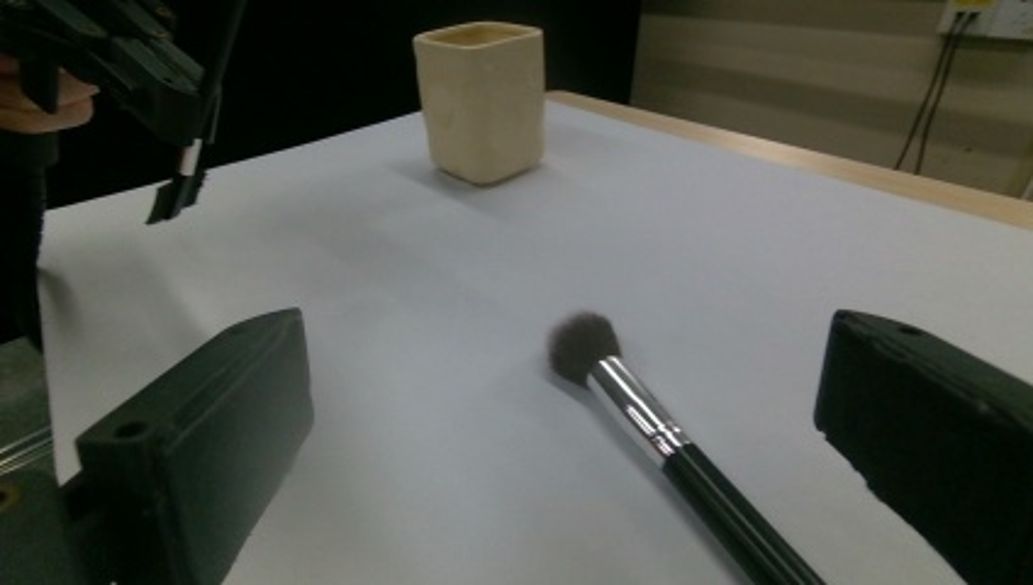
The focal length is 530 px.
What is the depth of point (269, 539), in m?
0.192
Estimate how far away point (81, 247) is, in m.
0.390
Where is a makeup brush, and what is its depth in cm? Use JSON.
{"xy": [585, 361], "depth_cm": 23.4}
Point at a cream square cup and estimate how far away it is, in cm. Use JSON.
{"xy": [478, 57], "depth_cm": 37.1}
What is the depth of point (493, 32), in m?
0.440
